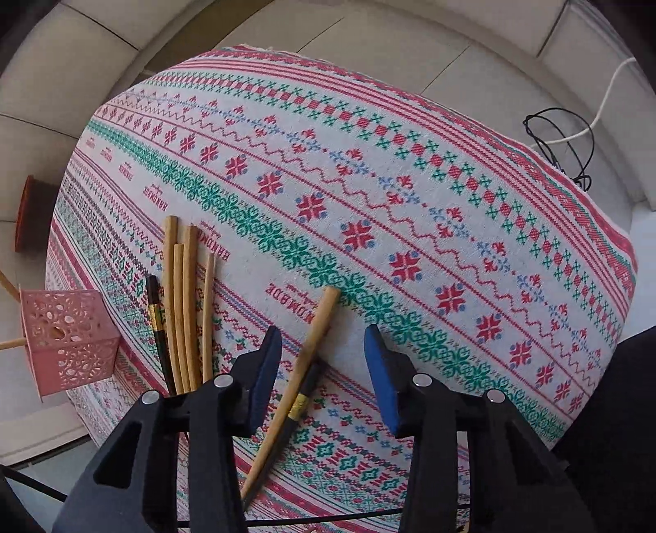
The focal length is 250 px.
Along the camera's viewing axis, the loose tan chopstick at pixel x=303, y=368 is 13 centimeters out.
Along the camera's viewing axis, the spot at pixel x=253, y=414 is 7 centimeters out.
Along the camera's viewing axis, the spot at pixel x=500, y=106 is 32 centimeters out.
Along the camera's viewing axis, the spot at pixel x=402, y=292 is 12 centimeters out.
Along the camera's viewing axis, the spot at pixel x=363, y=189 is 12 centimeters out.
